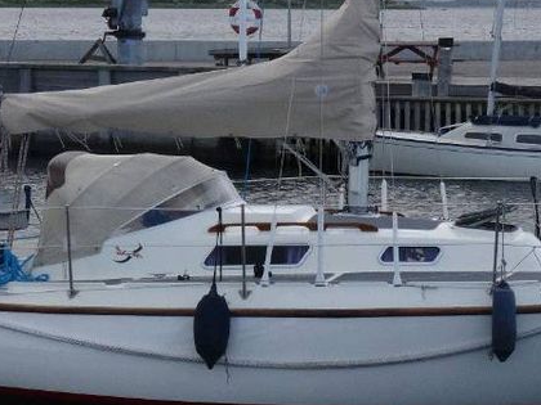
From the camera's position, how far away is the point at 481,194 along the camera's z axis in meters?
33.5

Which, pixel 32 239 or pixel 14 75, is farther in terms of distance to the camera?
pixel 14 75

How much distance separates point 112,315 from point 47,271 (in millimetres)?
1190

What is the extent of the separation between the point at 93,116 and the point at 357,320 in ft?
11.8

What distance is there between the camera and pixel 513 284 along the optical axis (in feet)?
50.9

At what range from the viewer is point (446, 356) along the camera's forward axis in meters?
15.5

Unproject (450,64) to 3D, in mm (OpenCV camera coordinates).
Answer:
(4332, -3324, 37993)

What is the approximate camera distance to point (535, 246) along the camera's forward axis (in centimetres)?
1613

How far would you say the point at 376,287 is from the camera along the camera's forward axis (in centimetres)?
1546

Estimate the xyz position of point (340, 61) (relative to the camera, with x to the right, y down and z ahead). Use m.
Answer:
(0.73, -1.48, 16.39)

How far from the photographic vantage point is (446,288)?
15.5 m

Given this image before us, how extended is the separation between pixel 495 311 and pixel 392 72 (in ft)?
120

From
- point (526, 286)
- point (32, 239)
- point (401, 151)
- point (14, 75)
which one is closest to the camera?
point (526, 286)

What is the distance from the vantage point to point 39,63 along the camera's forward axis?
41.7 metres

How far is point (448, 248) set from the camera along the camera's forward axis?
1584 centimetres

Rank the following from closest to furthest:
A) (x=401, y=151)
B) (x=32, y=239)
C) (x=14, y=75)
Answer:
(x=32, y=239) → (x=401, y=151) → (x=14, y=75)

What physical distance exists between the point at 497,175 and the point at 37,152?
12.5 metres

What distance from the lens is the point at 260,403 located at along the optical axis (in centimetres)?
1577

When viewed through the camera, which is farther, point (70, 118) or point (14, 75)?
point (14, 75)

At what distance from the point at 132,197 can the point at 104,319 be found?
1.43 m

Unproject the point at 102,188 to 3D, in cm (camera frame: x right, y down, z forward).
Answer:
(-177, -15, 1644)

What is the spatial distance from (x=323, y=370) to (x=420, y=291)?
49.2 inches

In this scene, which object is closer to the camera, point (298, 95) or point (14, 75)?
point (298, 95)
